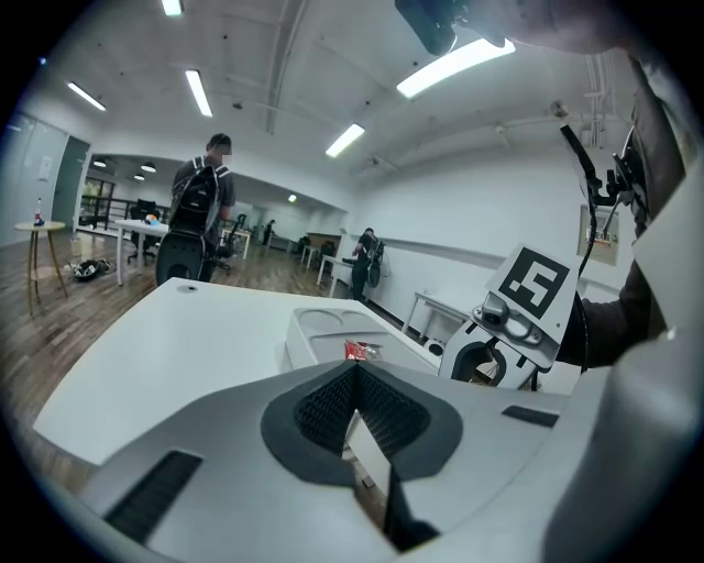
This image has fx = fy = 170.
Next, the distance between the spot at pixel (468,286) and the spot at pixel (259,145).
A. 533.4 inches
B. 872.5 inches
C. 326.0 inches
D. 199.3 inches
D
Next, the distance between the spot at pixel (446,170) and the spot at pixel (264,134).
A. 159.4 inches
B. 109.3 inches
A
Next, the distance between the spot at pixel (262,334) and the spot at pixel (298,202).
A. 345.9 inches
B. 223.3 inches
B
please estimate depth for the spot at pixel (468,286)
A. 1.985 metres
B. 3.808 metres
A
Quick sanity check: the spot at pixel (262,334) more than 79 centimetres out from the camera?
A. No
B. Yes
A
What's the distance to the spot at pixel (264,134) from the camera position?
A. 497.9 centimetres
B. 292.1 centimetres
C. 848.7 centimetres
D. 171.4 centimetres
B
